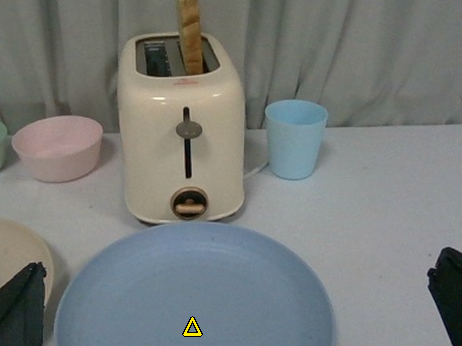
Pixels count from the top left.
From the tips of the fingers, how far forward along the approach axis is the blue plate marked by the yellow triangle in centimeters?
20 cm from the fingertips.
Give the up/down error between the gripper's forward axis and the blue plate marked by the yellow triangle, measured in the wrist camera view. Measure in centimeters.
Move 25 cm down.
